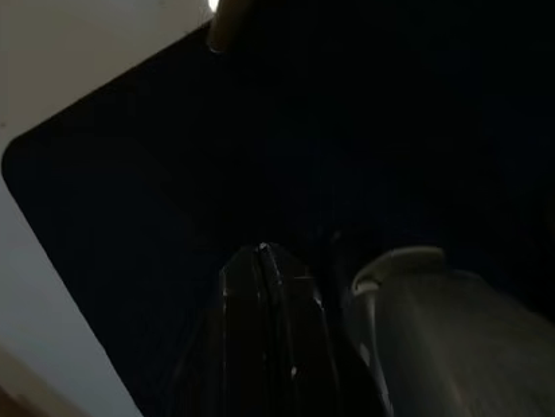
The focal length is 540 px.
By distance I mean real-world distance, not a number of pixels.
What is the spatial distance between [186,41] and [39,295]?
1.191 ft

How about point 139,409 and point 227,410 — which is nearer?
point 227,410

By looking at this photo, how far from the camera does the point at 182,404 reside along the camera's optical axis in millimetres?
72

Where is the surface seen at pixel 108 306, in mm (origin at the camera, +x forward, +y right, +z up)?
(632, -207, -120)

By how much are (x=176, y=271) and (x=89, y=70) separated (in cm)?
27.1

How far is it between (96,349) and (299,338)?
0.614 m

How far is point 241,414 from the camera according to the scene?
0.223ft

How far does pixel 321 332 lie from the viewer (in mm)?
81

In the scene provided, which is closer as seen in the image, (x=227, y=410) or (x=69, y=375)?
(x=227, y=410)

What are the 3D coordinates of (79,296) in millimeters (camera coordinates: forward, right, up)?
(630, -243, -109)

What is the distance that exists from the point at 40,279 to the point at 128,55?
298mm

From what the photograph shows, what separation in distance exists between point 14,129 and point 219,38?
0.282m

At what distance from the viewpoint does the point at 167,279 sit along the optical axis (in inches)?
24.99

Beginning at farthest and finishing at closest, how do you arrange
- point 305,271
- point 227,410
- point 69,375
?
point 69,375, point 305,271, point 227,410

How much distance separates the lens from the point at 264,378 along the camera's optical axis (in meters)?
0.073

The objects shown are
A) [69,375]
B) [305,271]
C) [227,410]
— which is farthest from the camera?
[69,375]

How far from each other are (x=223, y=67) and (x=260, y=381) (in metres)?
0.606

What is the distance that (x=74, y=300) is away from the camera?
0.631 metres

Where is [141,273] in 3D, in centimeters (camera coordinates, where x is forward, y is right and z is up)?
(63.3, -16.5, -8.0)

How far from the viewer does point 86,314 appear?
24.82 inches

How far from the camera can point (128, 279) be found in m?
0.632

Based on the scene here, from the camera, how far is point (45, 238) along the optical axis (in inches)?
24.73
